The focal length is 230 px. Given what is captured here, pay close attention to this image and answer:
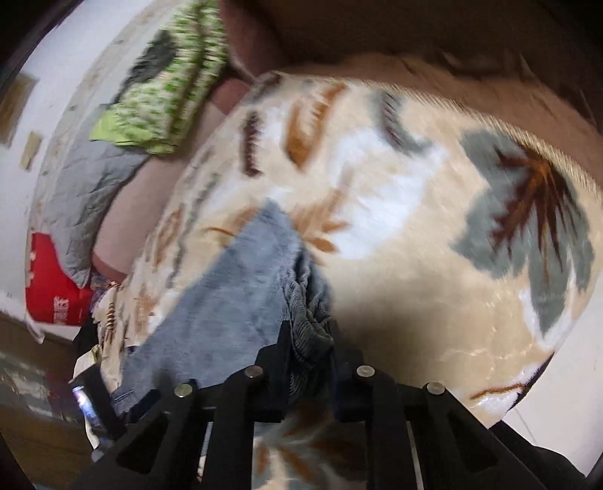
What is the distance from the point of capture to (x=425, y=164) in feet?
0.451

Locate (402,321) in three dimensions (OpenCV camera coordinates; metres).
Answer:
(0.053, 0.031, 0.116)

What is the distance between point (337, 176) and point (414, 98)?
4.63 inches

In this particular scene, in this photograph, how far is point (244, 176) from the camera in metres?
0.294

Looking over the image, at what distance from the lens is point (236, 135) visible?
1.251 ft

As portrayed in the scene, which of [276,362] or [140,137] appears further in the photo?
[140,137]

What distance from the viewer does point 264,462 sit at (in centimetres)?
13.1

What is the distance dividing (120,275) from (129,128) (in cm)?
50.0

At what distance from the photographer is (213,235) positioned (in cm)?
27.2

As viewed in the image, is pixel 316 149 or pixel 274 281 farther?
pixel 316 149

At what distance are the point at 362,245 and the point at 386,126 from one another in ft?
0.386

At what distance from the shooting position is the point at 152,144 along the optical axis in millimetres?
423

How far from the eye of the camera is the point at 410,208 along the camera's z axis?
5.32 inches

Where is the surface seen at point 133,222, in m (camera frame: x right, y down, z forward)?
(-0.517, -0.126, 0.551)

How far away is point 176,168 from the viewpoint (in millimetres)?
519

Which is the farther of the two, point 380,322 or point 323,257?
point 323,257

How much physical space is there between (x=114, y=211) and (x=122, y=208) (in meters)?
0.037

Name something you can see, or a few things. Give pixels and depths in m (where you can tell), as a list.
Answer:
- green-and-white patterned fabric (166, 98): 0.347 m
- crumpled grey quilted cloth (87, 189)
